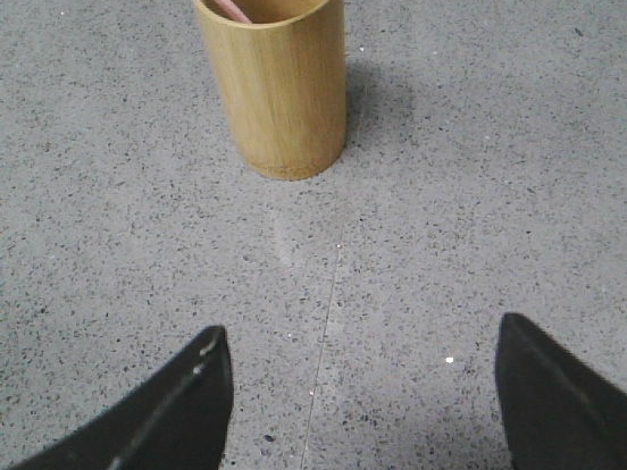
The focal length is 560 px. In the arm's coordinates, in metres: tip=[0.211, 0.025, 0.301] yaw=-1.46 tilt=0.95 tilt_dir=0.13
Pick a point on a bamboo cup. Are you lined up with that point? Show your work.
Bamboo cup: pixel (279, 75)
Spot straight below the gripper: below the picture
Gap right in the picture: about -0.048 m
Gap up in the picture: about 0.190 m
Picture right, in the arm's axes = (cos(yaw), sin(yaw)) = (cos(-1.46), sin(-1.46)) = (0.111, -0.994)
Picture up, in the arm's axes = (-sin(yaw), cos(yaw)) = (0.994, 0.111)
Move = gap right * picture right + gap up * picture up = -0.048 * (0.111, -0.994) + 0.190 * (0.994, 0.111) = (0.184, 0.069) m
New position = tip + move = (0.211, 0.025) + (0.184, 0.069) = (0.395, 0.094) m
Distance to move = sqrt(0.184^2 + 0.069^2) = 0.197 m
Lined up (within 0.02 m)? 0.197 >= 0.02, so no
